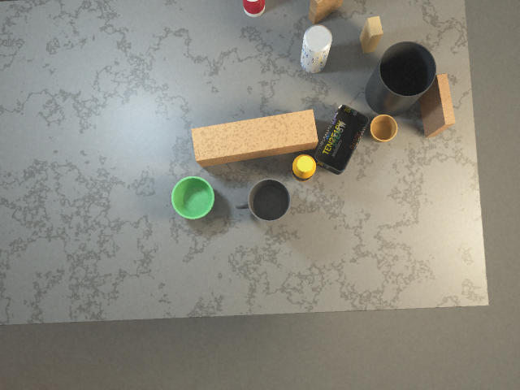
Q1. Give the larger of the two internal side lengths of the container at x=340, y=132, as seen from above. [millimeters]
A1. 122 mm.

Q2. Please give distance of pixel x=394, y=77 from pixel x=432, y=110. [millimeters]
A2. 125 mm.

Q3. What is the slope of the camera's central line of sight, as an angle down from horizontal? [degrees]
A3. 85 degrees.

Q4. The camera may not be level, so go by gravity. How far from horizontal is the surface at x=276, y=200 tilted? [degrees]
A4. 0 degrees.

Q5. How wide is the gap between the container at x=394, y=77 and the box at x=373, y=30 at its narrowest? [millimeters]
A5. 43 mm.

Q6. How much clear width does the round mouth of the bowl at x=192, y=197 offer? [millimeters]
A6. 78 mm.

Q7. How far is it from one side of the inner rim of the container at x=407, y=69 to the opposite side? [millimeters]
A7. 99 mm.

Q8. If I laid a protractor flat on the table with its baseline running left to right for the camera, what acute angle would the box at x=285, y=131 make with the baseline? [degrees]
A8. 9 degrees.

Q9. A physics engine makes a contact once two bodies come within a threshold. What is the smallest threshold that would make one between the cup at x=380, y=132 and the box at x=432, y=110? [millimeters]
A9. 63 mm.

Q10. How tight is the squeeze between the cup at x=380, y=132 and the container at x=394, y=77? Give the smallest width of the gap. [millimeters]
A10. 7 mm.

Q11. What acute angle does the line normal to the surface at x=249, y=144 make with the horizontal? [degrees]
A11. 90 degrees.

